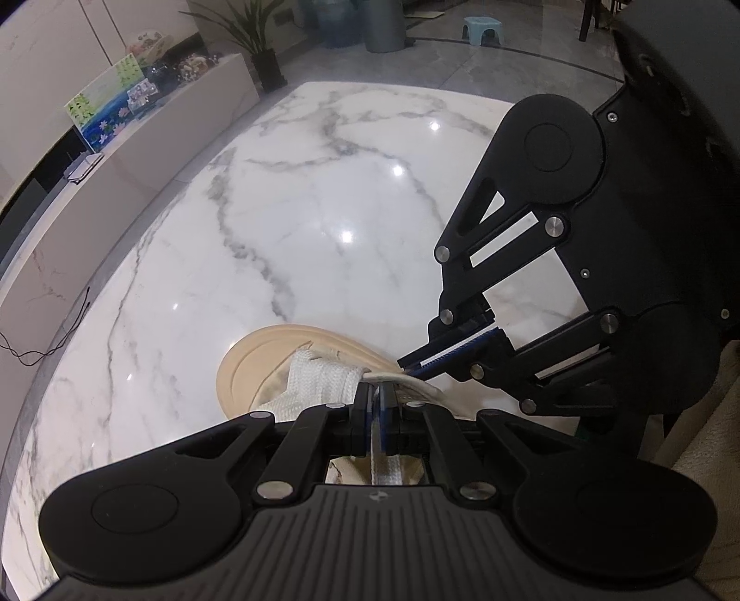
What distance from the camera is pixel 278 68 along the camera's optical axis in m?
1.44

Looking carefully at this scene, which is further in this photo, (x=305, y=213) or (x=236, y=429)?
(x=305, y=213)

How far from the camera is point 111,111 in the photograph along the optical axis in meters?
0.96

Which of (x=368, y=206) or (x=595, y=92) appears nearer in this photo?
(x=368, y=206)

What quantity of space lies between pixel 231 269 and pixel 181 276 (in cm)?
7.4

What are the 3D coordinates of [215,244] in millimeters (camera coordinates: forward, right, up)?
(381, -195, 77)

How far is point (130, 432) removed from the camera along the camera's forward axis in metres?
0.28

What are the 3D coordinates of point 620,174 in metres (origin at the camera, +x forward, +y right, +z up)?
(0.086, 0.080, 0.044)

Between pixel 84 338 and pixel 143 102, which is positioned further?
pixel 143 102

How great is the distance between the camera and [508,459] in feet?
0.25

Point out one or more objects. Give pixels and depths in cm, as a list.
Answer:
- long low sideboard (138, 152): 104.1 cm
- potted plant (263, 46): 132.4 cm
- blue stool (481, 30): 144.3 cm
- marble table (323, 208): 37.7 cm

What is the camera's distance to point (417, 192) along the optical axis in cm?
36.7

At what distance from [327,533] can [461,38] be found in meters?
2.36

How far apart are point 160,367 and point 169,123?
131.4 cm

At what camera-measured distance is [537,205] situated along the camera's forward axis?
0.363 feet

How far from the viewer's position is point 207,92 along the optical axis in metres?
1.18

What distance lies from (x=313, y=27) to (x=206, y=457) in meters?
2.52

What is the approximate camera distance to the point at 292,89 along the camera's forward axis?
1.47 metres
